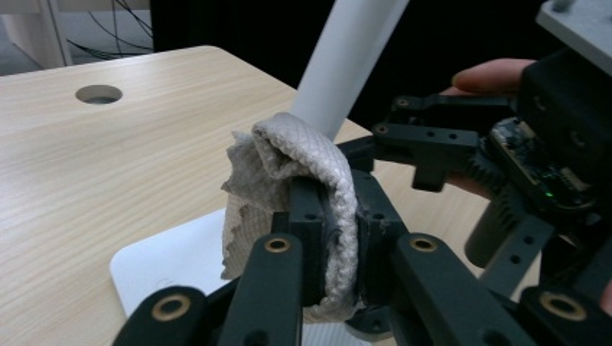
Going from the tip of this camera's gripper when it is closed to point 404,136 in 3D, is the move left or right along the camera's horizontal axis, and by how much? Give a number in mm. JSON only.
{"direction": "right", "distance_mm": 41}

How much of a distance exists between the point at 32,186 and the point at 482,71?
345 millimetres

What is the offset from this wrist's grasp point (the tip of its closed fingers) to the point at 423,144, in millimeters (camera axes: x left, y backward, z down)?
(-50, -44, -22)

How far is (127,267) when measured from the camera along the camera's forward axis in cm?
21.6

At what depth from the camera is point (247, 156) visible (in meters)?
0.114

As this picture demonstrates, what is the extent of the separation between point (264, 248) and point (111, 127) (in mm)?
351

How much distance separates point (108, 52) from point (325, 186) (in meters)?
2.152

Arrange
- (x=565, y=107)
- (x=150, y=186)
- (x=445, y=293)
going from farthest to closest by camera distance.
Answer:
(x=150, y=186), (x=565, y=107), (x=445, y=293)

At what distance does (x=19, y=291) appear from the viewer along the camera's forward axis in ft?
0.661

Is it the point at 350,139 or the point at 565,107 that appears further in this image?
the point at 350,139

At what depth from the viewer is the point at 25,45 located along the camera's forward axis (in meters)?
1.562

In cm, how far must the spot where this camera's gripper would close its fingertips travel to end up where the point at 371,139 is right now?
6.9

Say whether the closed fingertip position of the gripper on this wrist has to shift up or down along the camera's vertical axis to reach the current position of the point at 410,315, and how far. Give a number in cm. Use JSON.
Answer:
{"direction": "down", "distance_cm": 2.3}

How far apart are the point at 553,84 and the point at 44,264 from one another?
0.308m

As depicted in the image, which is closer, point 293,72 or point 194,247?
point 194,247

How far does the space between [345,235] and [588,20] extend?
0.102 metres

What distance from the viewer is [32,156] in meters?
0.288

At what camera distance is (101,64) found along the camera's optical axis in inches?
17.43

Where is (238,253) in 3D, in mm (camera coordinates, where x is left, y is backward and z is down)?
(31, -146, 37)

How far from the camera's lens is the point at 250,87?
1.603 ft

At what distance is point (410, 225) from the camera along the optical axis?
33.2 centimetres

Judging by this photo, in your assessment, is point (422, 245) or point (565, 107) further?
point (565, 107)

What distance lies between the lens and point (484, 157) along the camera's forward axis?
0.151 meters

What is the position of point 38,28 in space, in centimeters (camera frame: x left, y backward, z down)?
(117.7, -137.0, -64.0)

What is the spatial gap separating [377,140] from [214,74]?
15.76 inches

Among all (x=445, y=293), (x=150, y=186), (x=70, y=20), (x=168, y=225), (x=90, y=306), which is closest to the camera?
(x=445, y=293)

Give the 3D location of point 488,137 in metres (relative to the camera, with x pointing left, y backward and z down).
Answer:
(-0.087, -0.148, -0.017)
